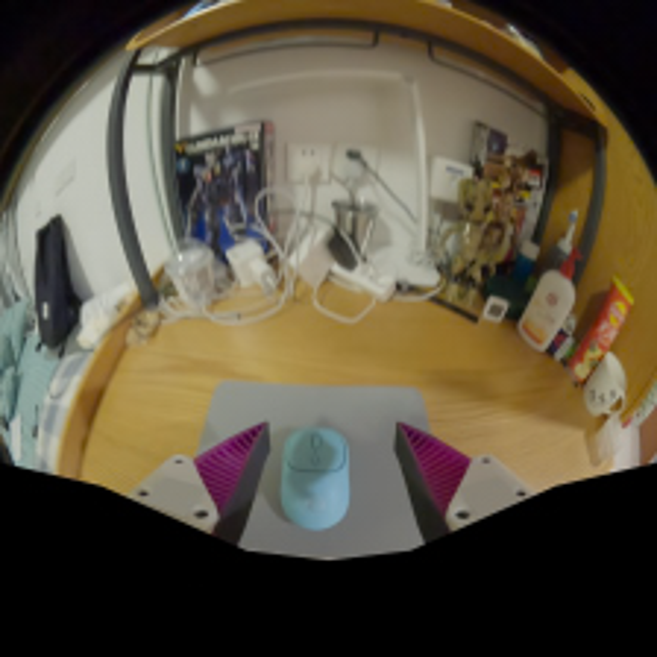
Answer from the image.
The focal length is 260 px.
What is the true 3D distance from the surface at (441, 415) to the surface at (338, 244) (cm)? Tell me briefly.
Just about 30 cm.

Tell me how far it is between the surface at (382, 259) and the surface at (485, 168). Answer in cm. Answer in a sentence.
I get 30 cm.

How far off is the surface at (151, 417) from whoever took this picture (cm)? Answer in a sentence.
I'd estimate 26 cm.

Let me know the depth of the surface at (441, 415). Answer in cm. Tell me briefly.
28 cm.

